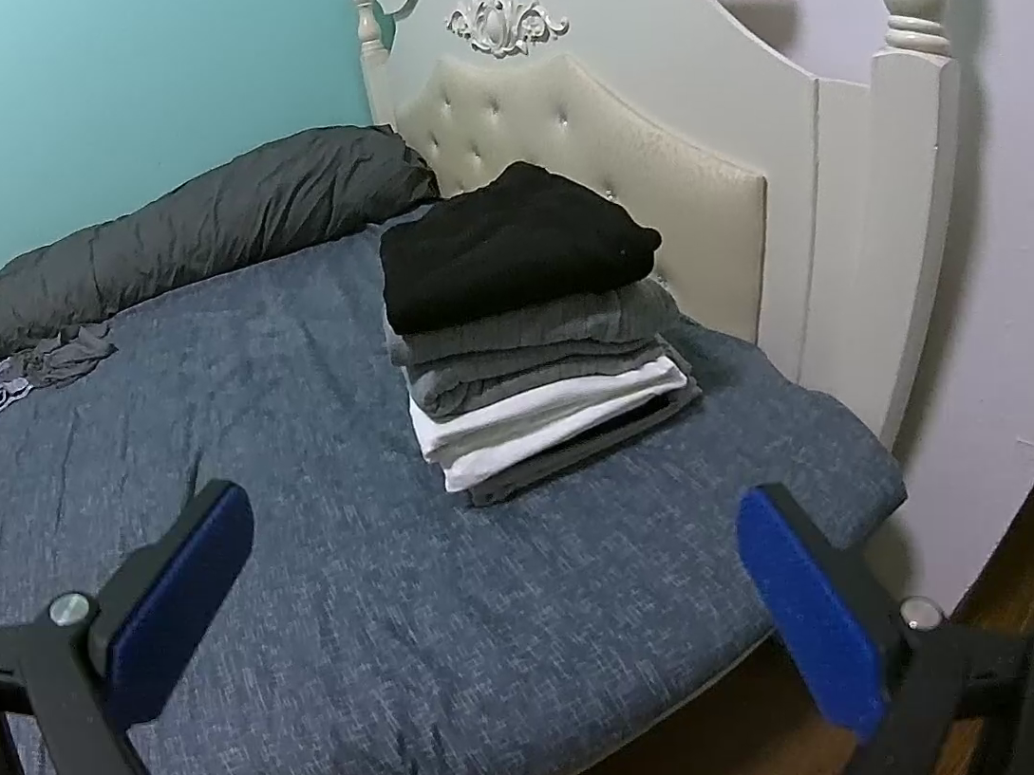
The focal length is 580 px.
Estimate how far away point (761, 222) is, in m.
0.632
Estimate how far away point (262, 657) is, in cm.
42.6
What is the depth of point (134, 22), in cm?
121.6
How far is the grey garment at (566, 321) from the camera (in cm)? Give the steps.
Real size ≈ 28.3 cm
Endpoints: (387, 348), (675, 305)
Size in the image = √((675 − 387)² + (348 − 305)²) = 291 px
Distance from the camera = focal length × real size ÷ size in the image = 580 × 28.3 ÷ 291 = 56.4 cm
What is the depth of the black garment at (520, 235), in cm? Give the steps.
Real size ≈ 23.4 cm
Endpoints: (383, 267), (626, 212)
Size in the image = √((626 − 383)² + (267 − 212)²) = 249 px
Distance from the camera = focal length × real size ÷ size in the image = 580 × 23.4 ÷ 249 = 54.5 cm
